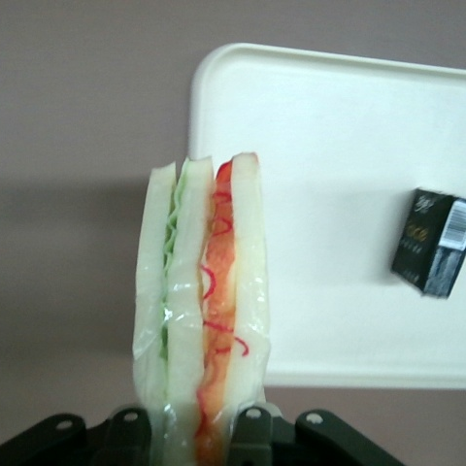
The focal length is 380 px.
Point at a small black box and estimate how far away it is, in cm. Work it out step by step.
Position in the image: (435, 244)
Endpoints: (418, 291), (449, 195)
Span in the image = √((449 − 418)² + (291 − 195)²) = 101 px
Real span ≈ 7.4 cm
Depth = focal length × real span / span in the image = 380 × 7.4 / 101 = 27.8 cm
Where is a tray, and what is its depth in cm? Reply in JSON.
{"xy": [347, 165], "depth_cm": 30.0}
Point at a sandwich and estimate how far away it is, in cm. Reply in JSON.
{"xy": [200, 311], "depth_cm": 12.9}
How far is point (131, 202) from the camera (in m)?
0.294
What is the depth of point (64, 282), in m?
0.304
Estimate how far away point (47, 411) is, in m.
0.329
